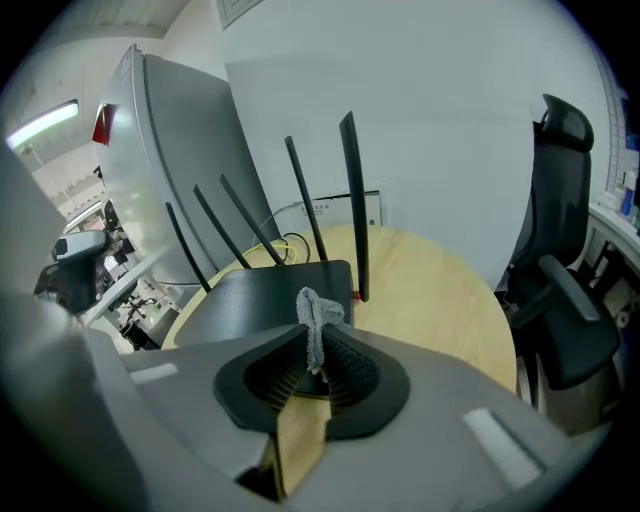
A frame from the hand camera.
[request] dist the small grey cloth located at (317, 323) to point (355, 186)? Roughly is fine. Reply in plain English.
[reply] I'd say 11 cm.
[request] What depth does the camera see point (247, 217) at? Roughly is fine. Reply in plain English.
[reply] Its depth is about 23 cm.
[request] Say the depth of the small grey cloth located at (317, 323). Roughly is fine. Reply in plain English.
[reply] Estimated at 10 cm.
